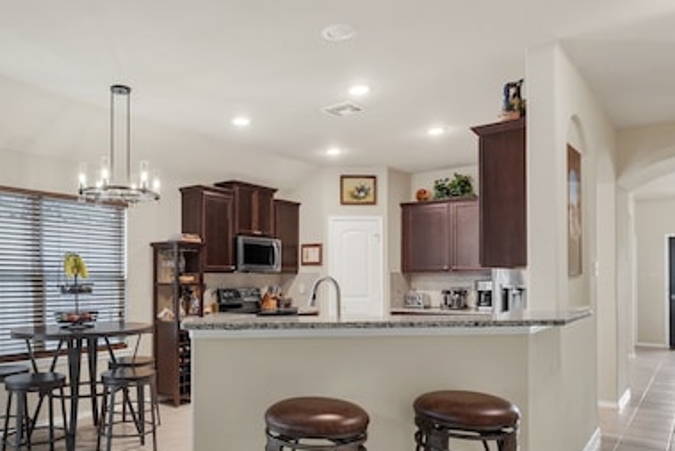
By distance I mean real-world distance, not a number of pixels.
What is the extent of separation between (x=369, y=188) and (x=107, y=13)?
460 centimetres

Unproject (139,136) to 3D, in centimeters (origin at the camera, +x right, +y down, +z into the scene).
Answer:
(-184, -82, 498)

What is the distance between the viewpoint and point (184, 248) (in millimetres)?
5489

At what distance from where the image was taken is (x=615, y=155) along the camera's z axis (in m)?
5.80

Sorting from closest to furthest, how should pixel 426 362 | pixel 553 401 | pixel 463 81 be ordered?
pixel 426 362 < pixel 553 401 < pixel 463 81

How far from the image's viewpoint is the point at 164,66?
3.66 metres

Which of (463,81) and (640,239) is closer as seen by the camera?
(463,81)

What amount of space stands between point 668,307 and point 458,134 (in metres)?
6.91

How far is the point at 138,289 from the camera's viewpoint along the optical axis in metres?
5.34

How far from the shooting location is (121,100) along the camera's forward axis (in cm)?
425

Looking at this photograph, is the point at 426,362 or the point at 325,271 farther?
the point at 325,271

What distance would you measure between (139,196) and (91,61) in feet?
3.11

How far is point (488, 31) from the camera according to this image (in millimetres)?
3451

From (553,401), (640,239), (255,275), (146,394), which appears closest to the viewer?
(553,401)

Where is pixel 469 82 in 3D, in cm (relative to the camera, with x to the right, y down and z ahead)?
(92, -101, 432)

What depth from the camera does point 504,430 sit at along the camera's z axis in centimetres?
232

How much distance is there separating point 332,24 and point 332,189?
3.94 metres

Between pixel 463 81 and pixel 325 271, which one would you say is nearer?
pixel 463 81

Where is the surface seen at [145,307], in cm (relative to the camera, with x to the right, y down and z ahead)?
(-197, 84, 539)

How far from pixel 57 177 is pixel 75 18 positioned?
2.22 m

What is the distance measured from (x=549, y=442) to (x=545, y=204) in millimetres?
1390

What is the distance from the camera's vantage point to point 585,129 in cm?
443

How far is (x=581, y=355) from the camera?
3.97 m
